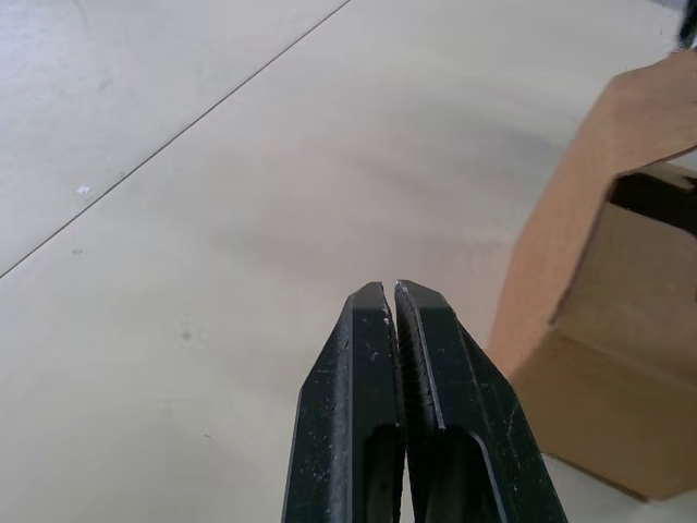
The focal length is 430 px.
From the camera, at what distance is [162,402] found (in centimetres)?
13.5

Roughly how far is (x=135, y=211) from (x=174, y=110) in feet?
0.242

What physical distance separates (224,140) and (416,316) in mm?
176

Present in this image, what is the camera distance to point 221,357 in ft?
0.487

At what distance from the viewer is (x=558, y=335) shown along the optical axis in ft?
0.328

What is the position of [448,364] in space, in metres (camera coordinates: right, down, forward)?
(0.015, 0.016, 0.066)

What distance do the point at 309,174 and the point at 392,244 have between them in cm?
5.6

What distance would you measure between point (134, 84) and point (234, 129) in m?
0.066

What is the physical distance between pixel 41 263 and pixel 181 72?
0.141m

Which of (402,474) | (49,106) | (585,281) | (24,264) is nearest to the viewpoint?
(402,474)

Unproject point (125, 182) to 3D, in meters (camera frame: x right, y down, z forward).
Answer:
(-0.099, -0.034, 0.190)

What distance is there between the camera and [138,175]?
7.65 inches

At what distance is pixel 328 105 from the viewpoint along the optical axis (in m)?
0.249

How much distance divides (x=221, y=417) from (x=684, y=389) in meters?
0.124

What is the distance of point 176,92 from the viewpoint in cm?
23.5

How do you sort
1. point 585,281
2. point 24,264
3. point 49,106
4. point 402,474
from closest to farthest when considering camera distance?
1. point 402,474
2. point 585,281
3. point 24,264
4. point 49,106

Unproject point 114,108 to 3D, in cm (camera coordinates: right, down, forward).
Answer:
(-12.1, -7.8, 22.2)

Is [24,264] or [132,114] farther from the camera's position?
[132,114]

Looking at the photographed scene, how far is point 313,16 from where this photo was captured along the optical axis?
1.000ft

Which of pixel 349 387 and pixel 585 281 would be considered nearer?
pixel 349 387

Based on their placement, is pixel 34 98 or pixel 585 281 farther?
pixel 34 98

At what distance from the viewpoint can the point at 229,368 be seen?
14.6cm

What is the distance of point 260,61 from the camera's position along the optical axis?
263mm
